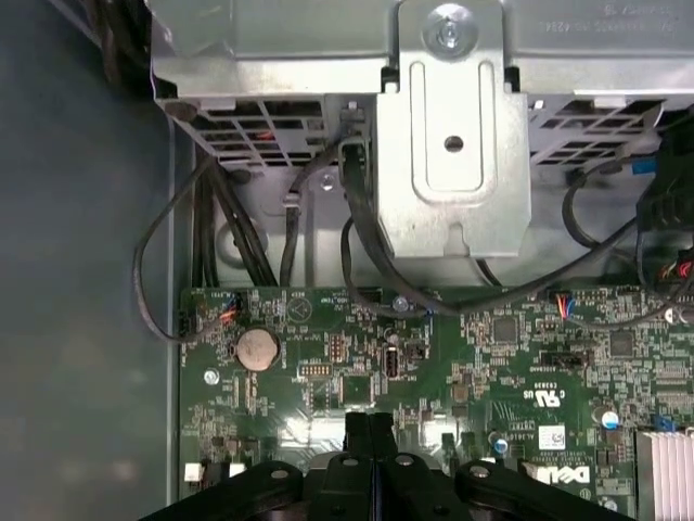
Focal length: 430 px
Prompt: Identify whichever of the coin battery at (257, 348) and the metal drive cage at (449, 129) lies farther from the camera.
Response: The coin battery, by depth.

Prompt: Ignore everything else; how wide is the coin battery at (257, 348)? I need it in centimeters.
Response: roughly 2.0cm

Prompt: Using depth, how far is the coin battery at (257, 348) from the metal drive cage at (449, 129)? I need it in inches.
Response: Best guess: 5.2in.

